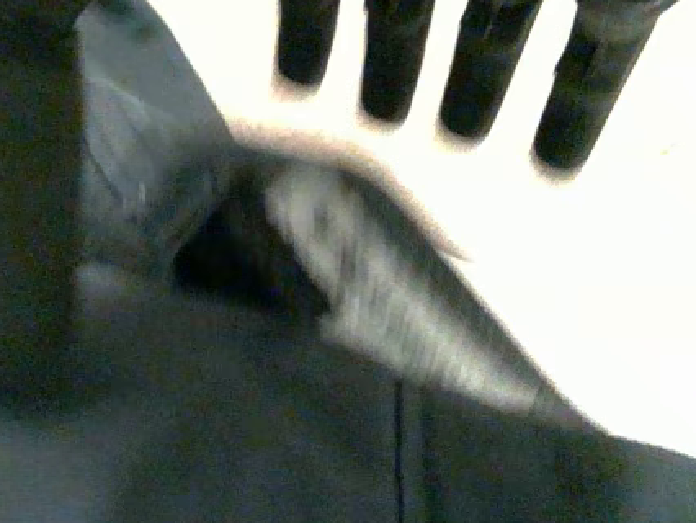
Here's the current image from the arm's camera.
<question>Pixel (610, 355) — depth? (in millimeters) Just the number.</question>
<answer>529</answer>
<question>Now determine: pixel (598, 353) or pixel (574, 260), which is farther from the camera?</question>
<answer>pixel (574, 260)</answer>
<question>Pixel (541, 51) is how far from the camera? (in millimeters) Just the number.</question>
<answer>597</answer>
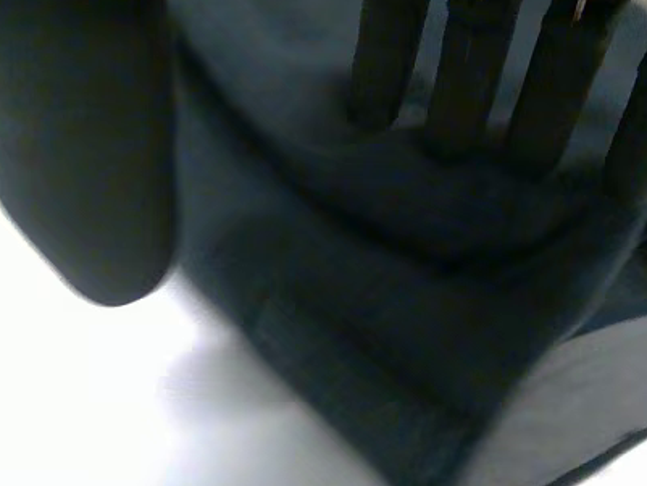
<question>Pixel (39, 396) — depth? (in millimeters) Just the number.</question>
<answer>166</answer>
<question>Now determine: pixel (126, 477) or pixel (271, 373), which is farther from the camera?</question>
<answer>pixel (271, 373)</answer>
<question>Pixel (644, 472) is how far from the camera? (in millimeters) Just the number.</question>
<answer>202</answer>
